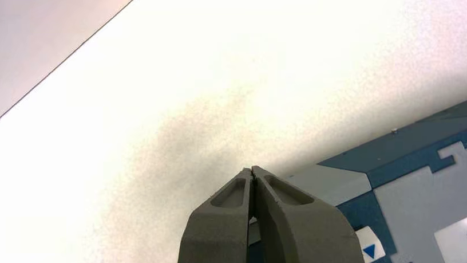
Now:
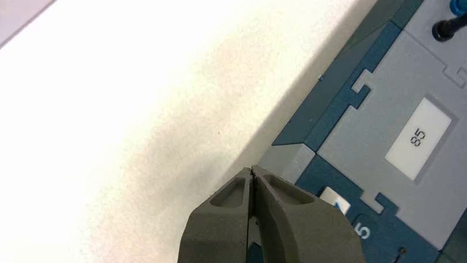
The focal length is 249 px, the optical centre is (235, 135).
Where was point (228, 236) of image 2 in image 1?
on the gripper
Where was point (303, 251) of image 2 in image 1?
on the gripper
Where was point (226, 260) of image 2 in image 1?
on the gripper
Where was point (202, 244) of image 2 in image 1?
on the gripper
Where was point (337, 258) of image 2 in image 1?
on the gripper
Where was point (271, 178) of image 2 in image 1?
on the gripper
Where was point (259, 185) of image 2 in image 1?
on the gripper
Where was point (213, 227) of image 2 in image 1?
on the gripper
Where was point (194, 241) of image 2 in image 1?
on the gripper
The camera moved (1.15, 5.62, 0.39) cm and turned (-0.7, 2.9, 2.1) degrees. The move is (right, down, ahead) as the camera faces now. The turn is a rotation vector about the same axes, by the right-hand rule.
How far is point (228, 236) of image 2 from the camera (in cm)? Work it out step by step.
Same point in image 1: it moves with the camera, so can't triangulate
Depth by eye: about 7.2 cm
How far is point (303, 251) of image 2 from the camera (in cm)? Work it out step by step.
Same point in image 1: it moves with the camera, so can't triangulate
Depth by eye: about 6.9 cm
